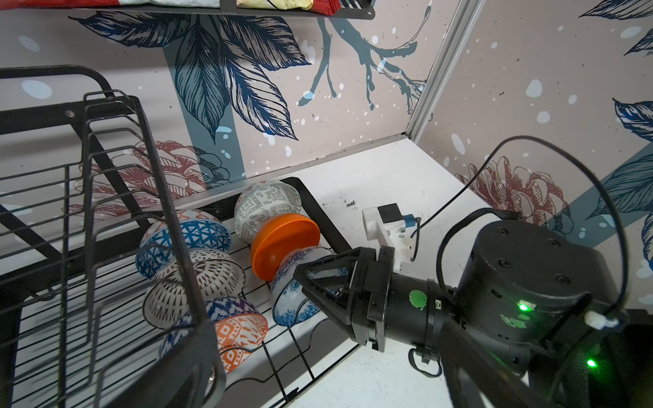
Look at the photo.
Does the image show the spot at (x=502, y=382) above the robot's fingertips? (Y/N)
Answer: N.
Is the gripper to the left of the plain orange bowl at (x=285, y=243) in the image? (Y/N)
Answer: N.
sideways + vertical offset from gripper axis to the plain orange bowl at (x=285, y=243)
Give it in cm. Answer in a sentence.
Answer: Aligning the claw with the plain orange bowl at (x=285, y=243) in the tool frame takes 6.1 cm to the left and 13.3 cm down.
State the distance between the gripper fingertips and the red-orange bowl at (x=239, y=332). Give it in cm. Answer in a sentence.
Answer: Measured at the fingertips, my distance to the red-orange bowl at (x=239, y=332) is 20.6 cm.
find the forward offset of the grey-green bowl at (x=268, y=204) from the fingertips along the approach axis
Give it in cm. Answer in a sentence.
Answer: The grey-green bowl at (x=268, y=204) lies ahead of the gripper tips, along the gripper axis, by 31.9 cm.
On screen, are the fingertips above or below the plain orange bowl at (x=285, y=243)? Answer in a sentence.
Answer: The fingertips appear below the plain orange bowl at (x=285, y=243) in the camera image.
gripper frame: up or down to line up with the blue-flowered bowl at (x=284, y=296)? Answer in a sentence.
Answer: For pointing at the blue-flowered bowl at (x=284, y=296), the required vertical shift in the end effector's frame is down.
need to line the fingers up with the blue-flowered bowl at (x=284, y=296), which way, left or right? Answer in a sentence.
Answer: For alignment with the blue-flowered bowl at (x=284, y=296), the direction of travel is left.
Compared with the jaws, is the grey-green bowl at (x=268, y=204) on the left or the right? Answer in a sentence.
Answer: In the photo, the grey-green bowl at (x=268, y=204) is found to the left of the gripper.
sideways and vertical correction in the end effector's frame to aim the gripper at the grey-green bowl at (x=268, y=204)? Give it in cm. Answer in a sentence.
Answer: The alignment correction needed for the grey-green bowl at (x=268, y=204) in the gripper's frame is 10.5 cm to the left and 11.5 cm down.
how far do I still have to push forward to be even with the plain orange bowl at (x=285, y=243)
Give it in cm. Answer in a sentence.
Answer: The plain orange bowl at (x=285, y=243) lies ahead of the gripper tips, along the gripper axis, by 22.9 cm.
